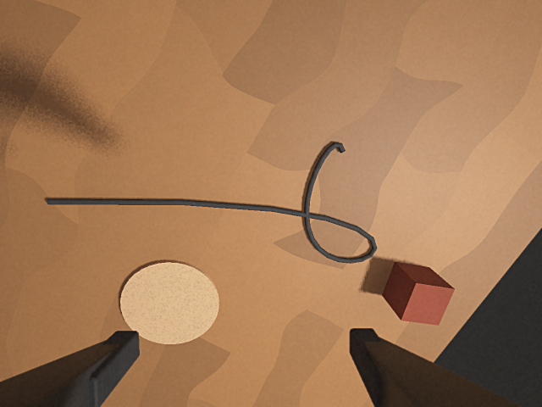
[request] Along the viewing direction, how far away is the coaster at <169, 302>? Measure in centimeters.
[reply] 29.4 cm.
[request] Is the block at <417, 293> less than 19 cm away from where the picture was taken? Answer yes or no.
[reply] No.
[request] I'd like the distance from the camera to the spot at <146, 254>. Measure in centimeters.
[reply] 28.2 cm.
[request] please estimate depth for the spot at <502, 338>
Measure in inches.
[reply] 57.5 in.
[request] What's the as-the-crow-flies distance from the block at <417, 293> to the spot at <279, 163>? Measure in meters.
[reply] 0.166 m.
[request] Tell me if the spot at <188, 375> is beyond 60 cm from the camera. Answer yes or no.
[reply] No.
